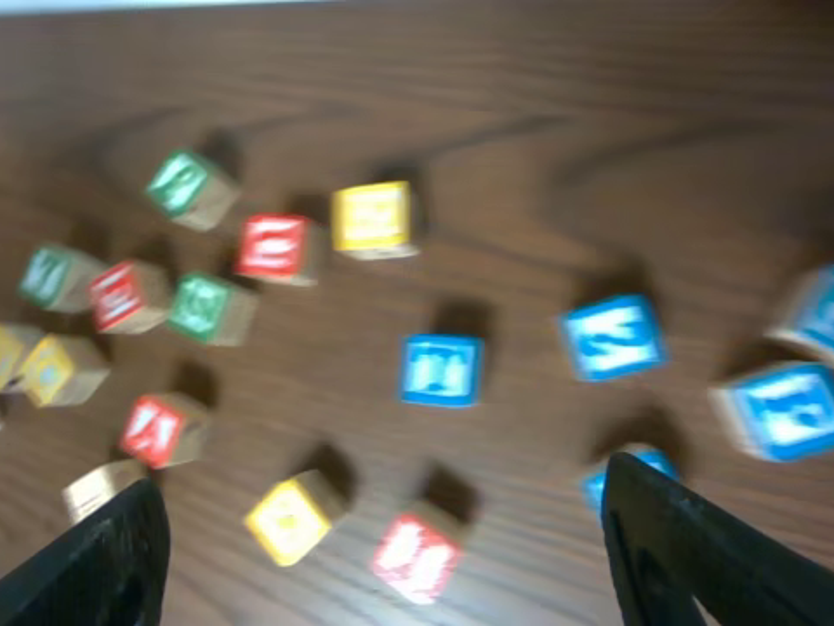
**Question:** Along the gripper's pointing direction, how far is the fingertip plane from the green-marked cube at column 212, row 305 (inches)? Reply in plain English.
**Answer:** In the gripper's forward direction, the gap from the tips to the green-marked cube at column 212, row 305 measures 7.6 in.

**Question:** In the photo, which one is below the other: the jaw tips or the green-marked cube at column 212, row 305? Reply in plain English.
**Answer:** In the photo, the jaw tips are below the green-marked cube at column 212, row 305.

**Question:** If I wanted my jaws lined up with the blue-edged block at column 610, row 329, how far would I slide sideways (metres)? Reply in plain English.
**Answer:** The arm's lateral step to align the jaws with the blue-edged block at column 610, row 329 is 0.099 m to the right.

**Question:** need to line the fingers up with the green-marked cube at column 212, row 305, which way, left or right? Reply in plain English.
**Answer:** With respect to the fingers, the green-marked cube at column 212, row 305 is located on the left.

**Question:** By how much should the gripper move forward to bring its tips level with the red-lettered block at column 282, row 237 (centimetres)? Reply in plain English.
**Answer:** In the pointing direction, the distance still to close between the jaws and the red-lettered block at column 282, row 237 is 20.0 cm.

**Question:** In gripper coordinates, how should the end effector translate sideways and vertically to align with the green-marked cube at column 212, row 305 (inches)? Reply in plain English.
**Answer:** The sideways and vertical offset from the gripper's axis to the green-marked cube at column 212, row 305 is 3.2 in to the left and 1.9 in down.

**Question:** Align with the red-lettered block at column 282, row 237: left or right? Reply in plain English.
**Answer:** To center on the red-lettered block at column 282, row 237, the arm must translate left.

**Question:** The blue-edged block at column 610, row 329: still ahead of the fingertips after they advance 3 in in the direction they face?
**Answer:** yes

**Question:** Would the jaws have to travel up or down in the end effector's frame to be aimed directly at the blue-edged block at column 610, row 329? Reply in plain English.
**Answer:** For pointing at the blue-edged block at column 610, row 329, the required vertical shift in the gripper's own frame is down.

